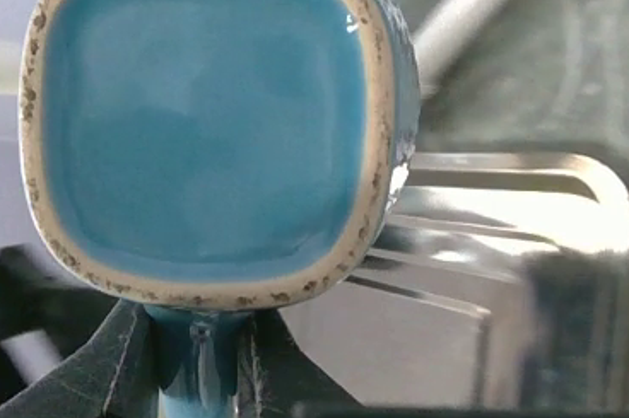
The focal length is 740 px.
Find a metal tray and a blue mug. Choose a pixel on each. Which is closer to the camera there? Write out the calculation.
Metal tray: at (482, 313), depth ≈ 40.7 cm
Blue mug: at (221, 87), depth ≈ 9.7 cm
Depths: 9.7 < 40.7
Closer to the camera: blue mug
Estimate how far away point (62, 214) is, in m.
0.101
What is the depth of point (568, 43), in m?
0.368
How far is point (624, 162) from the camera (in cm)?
33.8
